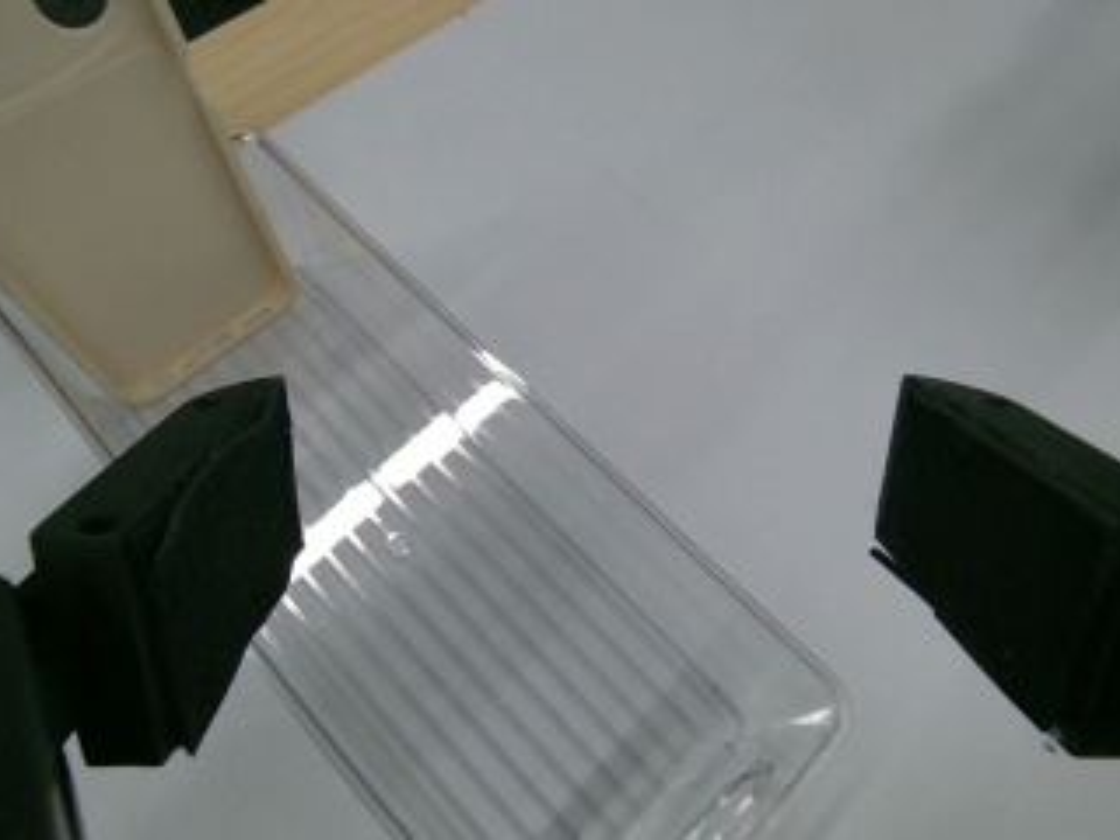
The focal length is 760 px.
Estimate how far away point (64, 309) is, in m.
0.24
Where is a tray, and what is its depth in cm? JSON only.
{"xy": [544, 684], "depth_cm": 25.0}
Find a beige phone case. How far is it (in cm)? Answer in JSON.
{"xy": [33, 124], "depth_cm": 20.3}
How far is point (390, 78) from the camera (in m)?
0.36
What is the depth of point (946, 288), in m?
0.33
